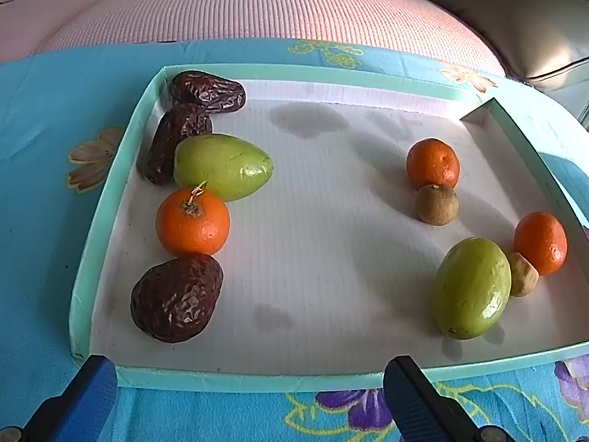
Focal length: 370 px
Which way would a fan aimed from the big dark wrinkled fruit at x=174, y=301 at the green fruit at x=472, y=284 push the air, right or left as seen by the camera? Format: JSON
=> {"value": "right"}
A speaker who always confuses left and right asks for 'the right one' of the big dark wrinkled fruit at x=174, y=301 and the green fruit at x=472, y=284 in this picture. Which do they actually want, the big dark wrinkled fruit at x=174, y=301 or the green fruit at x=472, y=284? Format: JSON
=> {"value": "the big dark wrinkled fruit"}
